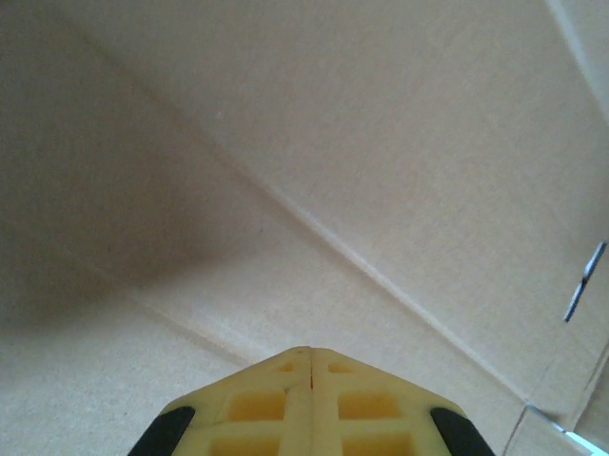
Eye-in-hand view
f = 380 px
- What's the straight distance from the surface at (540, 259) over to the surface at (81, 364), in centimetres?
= 21.7
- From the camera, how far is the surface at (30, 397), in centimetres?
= 10.4
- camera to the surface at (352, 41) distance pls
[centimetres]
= 13.7
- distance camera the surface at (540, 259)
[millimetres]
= 203
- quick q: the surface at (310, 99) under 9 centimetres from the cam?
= No.
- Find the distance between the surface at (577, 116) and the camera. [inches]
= 8.1
